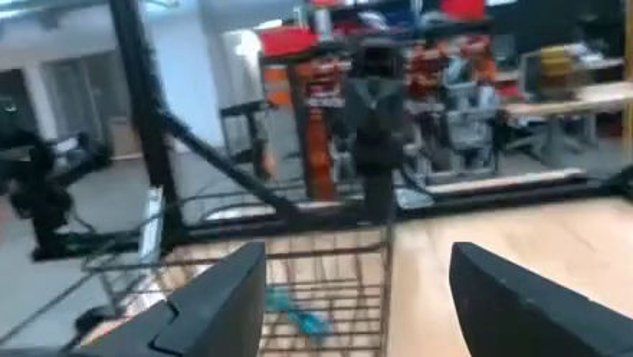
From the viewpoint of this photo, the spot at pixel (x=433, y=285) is 53.3 cm away.
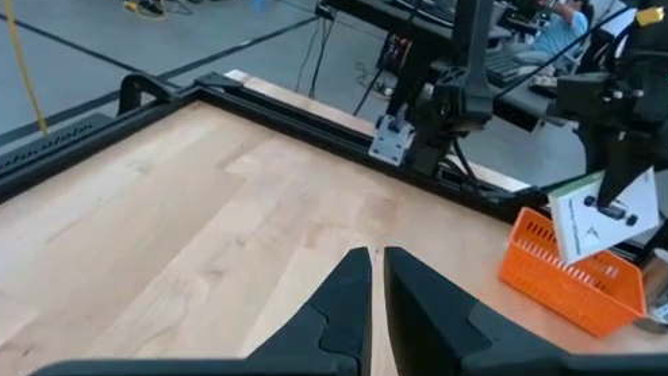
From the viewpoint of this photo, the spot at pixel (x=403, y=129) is 72.8 cm away.
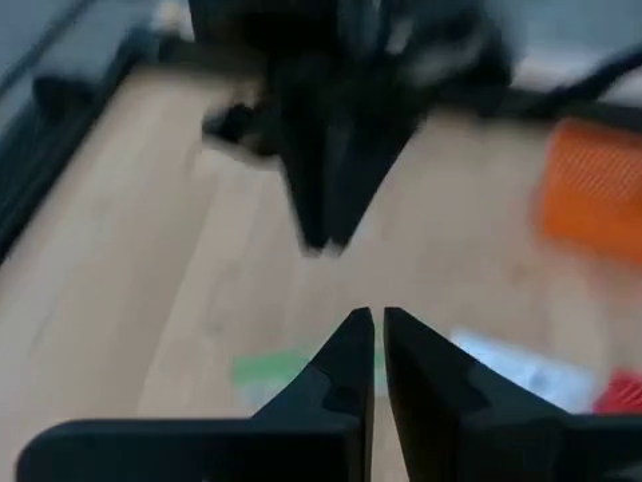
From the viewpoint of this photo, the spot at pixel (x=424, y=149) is 47.5 cm away.
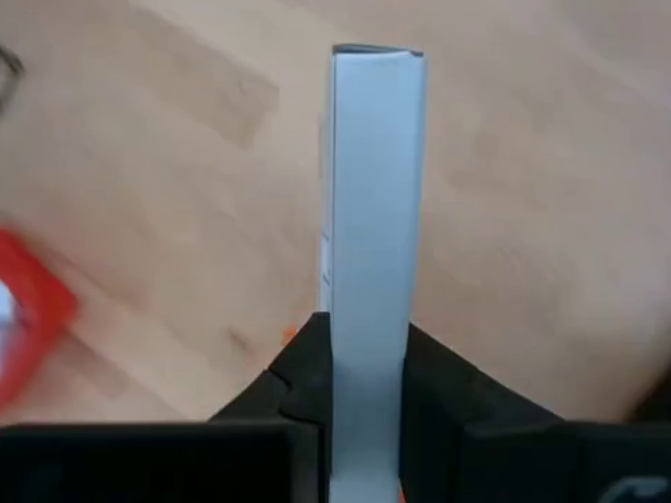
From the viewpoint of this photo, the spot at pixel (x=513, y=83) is 26.8 cm away.
